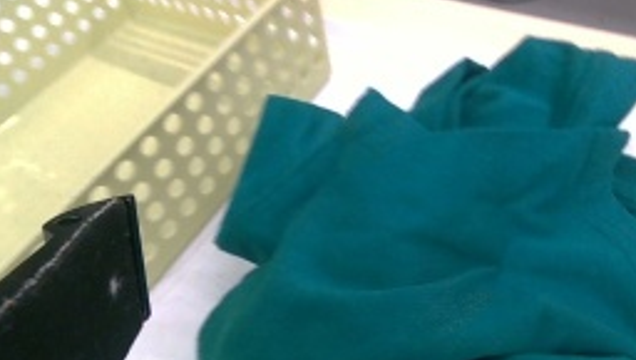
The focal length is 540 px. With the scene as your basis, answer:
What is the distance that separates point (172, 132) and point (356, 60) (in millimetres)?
162

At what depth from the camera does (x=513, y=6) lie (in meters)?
1.43

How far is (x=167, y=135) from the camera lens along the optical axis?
246 millimetres

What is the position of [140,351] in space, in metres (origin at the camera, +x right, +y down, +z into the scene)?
(-0.083, 0.081, 0.255)

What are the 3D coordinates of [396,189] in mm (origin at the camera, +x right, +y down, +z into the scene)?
(27, 3, 182)

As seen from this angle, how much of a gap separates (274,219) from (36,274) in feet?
0.50

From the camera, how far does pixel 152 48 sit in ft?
1.33

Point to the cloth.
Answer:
(463,279)

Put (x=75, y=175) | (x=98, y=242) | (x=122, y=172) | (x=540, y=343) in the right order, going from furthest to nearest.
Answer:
(x=75, y=175)
(x=122, y=172)
(x=540, y=343)
(x=98, y=242)

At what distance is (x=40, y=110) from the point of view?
38.4 centimetres

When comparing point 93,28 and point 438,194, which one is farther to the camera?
point 93,28

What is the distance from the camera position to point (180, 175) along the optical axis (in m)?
0.26

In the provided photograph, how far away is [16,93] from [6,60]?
0.02 meters

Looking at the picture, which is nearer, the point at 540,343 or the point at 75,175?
the point at 540,343

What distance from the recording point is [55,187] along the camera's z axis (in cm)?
33.5

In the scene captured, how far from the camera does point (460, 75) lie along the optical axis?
215 millimetres

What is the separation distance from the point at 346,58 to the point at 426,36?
0.06m

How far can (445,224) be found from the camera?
0.581ft
